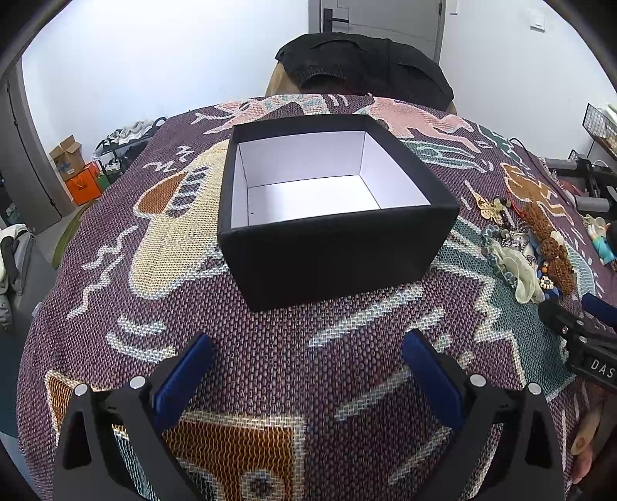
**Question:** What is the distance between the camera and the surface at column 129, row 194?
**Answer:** 19.5 cm

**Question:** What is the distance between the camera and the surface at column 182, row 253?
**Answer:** 15.0 cm

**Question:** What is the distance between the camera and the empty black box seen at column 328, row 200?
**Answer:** 17.9 cm

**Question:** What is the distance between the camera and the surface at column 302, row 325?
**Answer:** 12.0 cm

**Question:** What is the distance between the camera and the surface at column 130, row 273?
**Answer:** 13.8 cm

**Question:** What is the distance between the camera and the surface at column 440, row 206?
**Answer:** 9.2 cm

